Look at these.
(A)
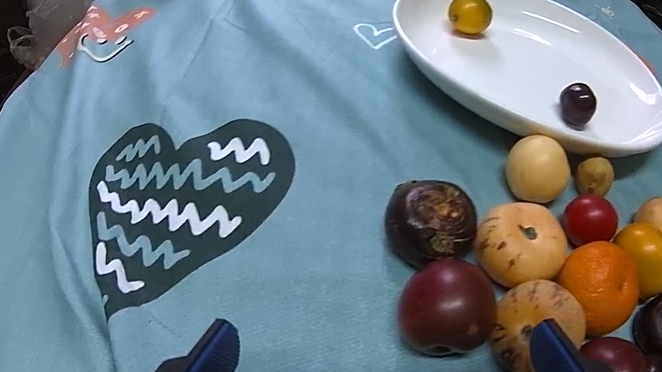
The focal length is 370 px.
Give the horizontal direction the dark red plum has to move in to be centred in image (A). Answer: Left.
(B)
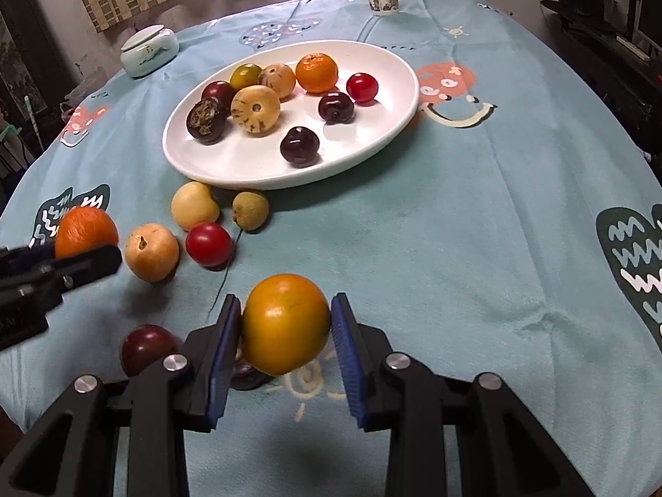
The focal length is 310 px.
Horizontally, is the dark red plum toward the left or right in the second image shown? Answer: Left.
